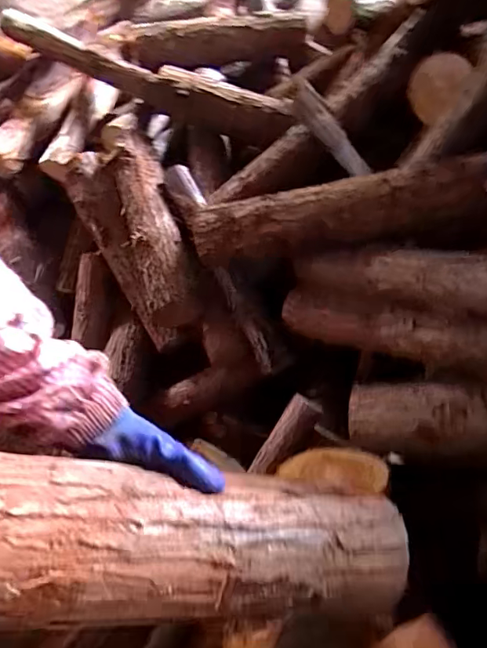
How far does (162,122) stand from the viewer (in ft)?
4.191

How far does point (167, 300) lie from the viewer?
3.051 feet

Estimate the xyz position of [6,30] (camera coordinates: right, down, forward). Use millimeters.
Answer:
(-685, -851, 1378)

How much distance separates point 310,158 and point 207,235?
0.261 metres

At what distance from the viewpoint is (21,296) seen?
15.27 inches

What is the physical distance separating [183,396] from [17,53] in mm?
1151

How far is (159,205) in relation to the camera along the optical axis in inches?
41.77

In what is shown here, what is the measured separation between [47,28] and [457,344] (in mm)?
1337

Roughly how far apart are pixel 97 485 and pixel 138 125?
1.023 meters

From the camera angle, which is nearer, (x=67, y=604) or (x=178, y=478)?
(x=67, y=604)

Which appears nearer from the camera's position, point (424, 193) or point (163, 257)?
point (424, 193)

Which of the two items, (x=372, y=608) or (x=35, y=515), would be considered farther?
(x=372, y=608)

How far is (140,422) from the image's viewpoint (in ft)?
1.449

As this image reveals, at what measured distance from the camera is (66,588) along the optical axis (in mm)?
347

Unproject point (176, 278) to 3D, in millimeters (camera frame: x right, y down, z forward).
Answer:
(-131, -90, 950)

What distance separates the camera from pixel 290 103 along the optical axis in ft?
3.442

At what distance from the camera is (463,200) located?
0.742 meters

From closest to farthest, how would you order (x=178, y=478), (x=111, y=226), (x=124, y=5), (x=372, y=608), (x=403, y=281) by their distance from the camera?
(x=178, y=478) → (x=372, y=608) → (x=403, y=281) → (x=111, y=226) → (x=124, y=5)

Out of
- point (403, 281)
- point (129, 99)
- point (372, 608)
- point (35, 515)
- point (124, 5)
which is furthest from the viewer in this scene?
point (124, 5)

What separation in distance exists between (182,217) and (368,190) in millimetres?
431

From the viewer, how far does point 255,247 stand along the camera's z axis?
0.866 metres

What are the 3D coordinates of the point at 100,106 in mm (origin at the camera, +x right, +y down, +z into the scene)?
(-400, -612, 1345)

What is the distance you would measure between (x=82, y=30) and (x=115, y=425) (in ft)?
4.444
